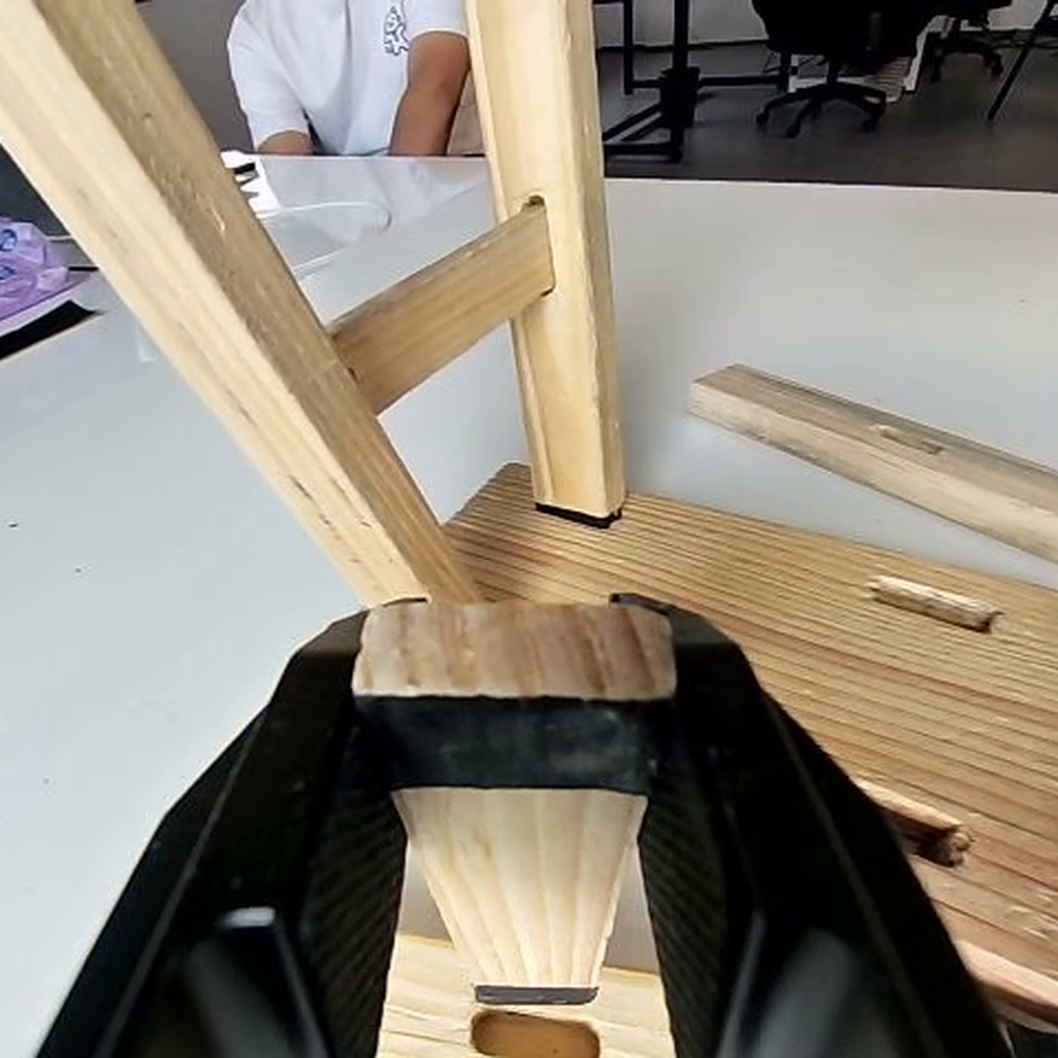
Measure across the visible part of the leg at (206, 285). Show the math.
Real size ≈ 3.1 cm
Endpoints: (149, 330), (268, 238)
Apparent size = √((268 - 149)² + (330 - 238)²) = 150 px
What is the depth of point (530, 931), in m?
0.105
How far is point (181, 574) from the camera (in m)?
0.323
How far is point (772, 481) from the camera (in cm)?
31.6
